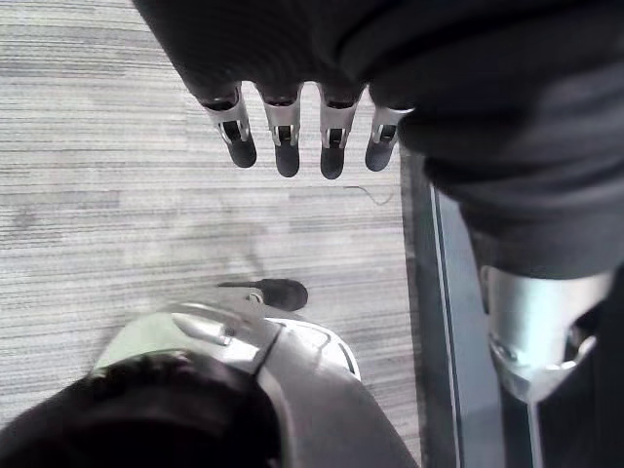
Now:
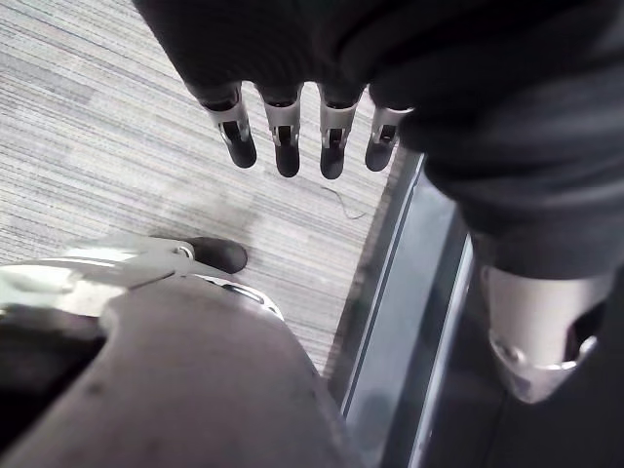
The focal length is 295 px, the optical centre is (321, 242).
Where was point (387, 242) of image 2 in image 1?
[428, 213]
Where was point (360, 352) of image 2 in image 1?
[446, 321]
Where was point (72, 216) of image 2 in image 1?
[149, 304]
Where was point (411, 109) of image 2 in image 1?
on the gripper
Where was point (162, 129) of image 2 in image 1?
[188, 196]
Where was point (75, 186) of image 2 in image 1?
[140, 278]
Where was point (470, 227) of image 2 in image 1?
on the gripper
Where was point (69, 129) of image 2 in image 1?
[113, 231]
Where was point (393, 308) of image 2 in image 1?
[459, 270]
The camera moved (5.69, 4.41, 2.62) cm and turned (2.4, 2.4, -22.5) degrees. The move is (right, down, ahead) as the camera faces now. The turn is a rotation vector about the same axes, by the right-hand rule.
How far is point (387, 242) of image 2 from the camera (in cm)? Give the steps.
Match in image 1: (428, 213)
Lens distortion: small
Without the rotation = (428, 213) rotated by (-2.4, -2.4, 22.5) degrees = (415, 266)
Shift in x = 415 - 387 = 28 px
Pixels from centre = 415 - 321 = 94 px
Depth = (focal length * move right - pixels from centre * move ahead) / shift = (295 * 5.69 - 94 * 2.62) / 28 = (1678.55 - 246.28) / 28 = 1432.27 / 28 = 51.2 cm
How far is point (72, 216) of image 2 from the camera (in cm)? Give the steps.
Match in image 1: (149, 304)
Lens distortion: small
Without the rotation = (149, 304) rotated by (-2.4, -2.4, 22.5) degrees = (118, 243)
Shift in x = 118 - 72 = 46 px
Pixels from centre = 118 - 321 = -203 px
Depth = (focal length * move right - pixels from centre * move ahead) / shift = (295 * 5.69 - (-203) * 2.62) / 46 = (1678.55 - (-531.86)) / 46 = 2210.41 / 46 = 48.1 cm
